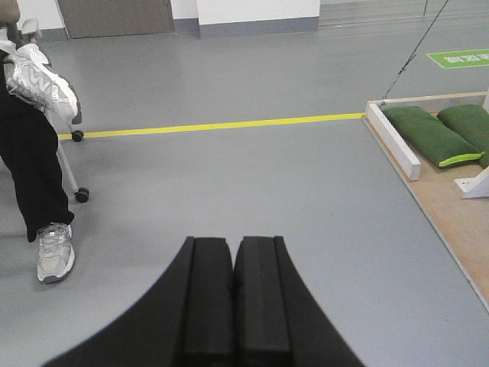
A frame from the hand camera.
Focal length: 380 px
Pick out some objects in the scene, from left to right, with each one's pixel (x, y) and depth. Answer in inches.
1. white sneaker: [30, 77]; 41.8 in
2. office chair: [30, 30]; 54.5 in
3. white sneaker: [56, 254]; 48.4 in
4. green cushion: [442, 146]; 60.3 in
5. green cushion: [471, 121]; 65.8 in
6. green floor sign: [475, 57]; 98.4 in

